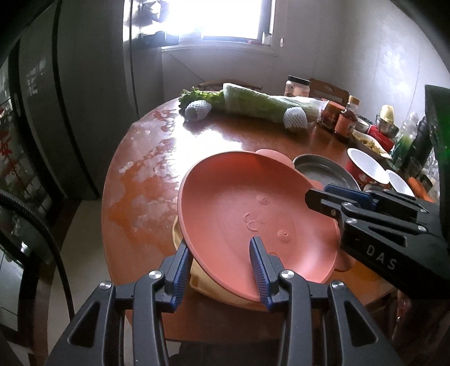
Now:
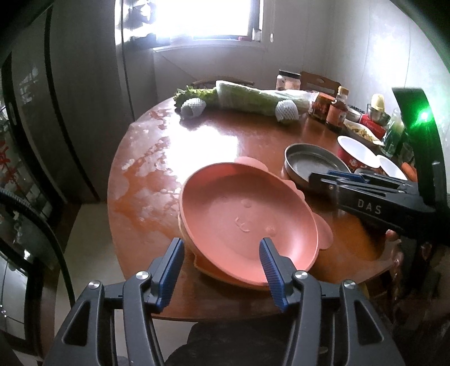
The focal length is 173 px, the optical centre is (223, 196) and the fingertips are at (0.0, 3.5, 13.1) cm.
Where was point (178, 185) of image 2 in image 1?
[177, 193]
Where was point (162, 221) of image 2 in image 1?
[157, 233]
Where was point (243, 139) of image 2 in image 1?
[249, 146]
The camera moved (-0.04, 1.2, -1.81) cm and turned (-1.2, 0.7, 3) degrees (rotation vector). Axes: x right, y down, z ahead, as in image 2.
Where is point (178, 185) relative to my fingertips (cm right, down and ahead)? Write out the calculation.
In image 1: (177, 193)
Lens distortion: small
With the camera's turn undone = (177, 193) rotated by (1.2, -0.7, -3) degrees = (175, 192)
Parallax in y = 192 - 185 = 7 px, too small to triangulate
Depth by eye ≈ 24.6 cm
Right of the camera = (x - centre x) × depth / focal length = (178 - 223) × 24.6 / 173 = -6.4 cm
Down from the camera = (y - centre y) × depth / focal length = (185 - 196) × 24.6 / 173 = -1.6 cm
From the fingertips = (right, down, depth) - fingertips = (-6.4, -1.6, 24.6) - (0.0, 3.5, 13.1) = (-6.4, -5.1, 11.5) cm
Would the fingertips close on that exact spot? no
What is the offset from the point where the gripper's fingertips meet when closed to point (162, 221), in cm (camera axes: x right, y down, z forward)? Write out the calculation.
In image 1: (157, 233)
Lens distortion: too large to triangulate
Depth by eye ≈ 20.3 cm
Right of the camera ≈ -7.4 cm
Down from the camera ≈ 3.0 cm
From the fingertips = (right, down, depth) - fingertips = (-7.4, 3.0, 20.3) - (0.0, 3.5, 13.1) = (-7.4, -0.5, 7.2) cm
Would the fingertips close on that exact spot? no
